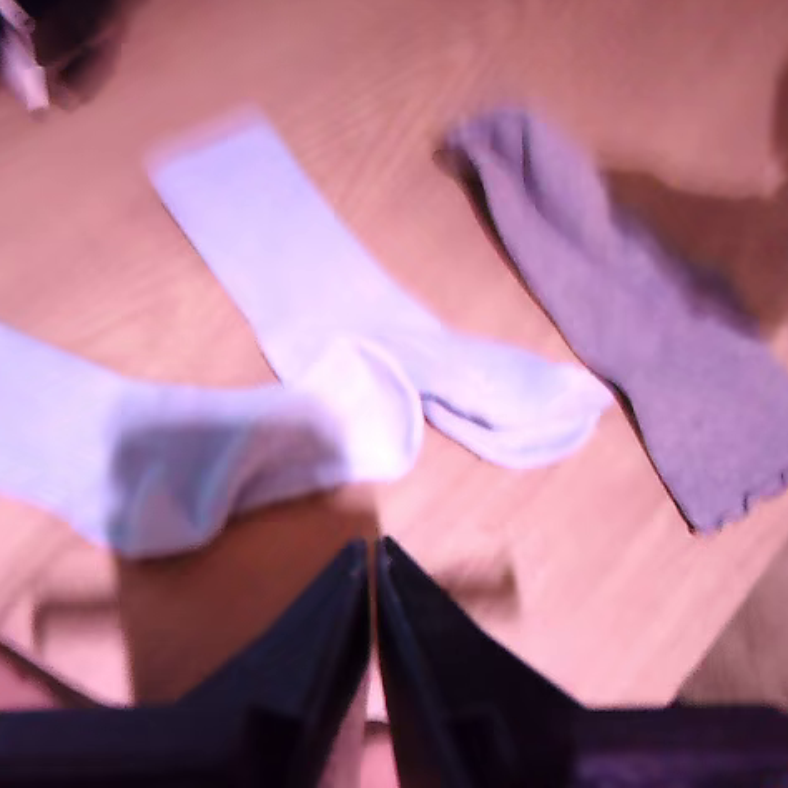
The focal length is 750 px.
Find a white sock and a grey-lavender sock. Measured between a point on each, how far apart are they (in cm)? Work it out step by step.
White sock: pixel (147, 464), depth ≈ 32.5 cm
Grey-lavender sock: pixel (730, 429), depth ≈ 34.4 cm
Gap in the image plane ≈ 26.1 cm
Depth gap = 34.4 - 32.5 = 1.9 cm
Straight-line distance = √(gap in the image plane² + depth gap²) = √(26.1² + 1.9²) = 26.2 cm
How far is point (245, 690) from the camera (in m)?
0.083
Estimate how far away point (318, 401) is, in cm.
30.6
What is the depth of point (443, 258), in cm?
38.0
